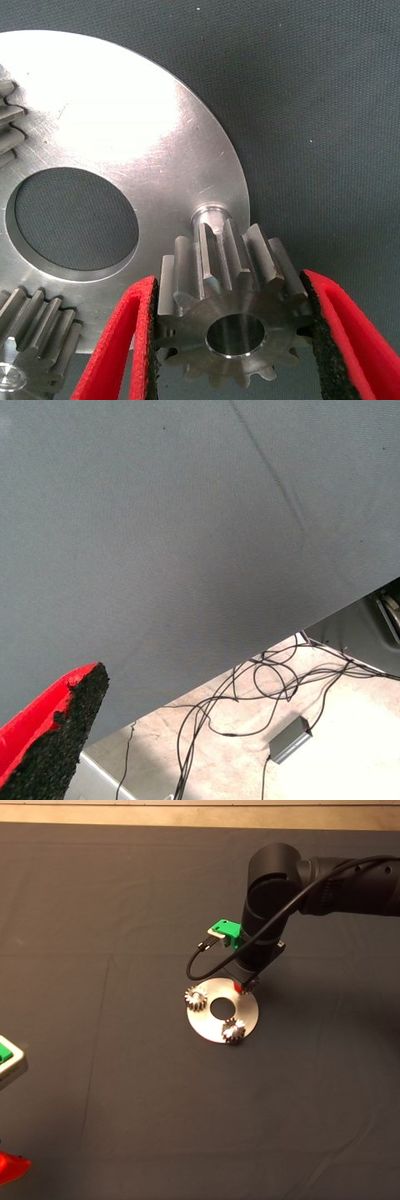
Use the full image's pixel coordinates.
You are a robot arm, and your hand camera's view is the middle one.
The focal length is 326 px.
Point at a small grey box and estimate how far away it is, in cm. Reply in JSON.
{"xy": [288, 738], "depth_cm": 141.1}
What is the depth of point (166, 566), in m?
0.238
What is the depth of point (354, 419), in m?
0.205
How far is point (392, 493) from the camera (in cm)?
22.3
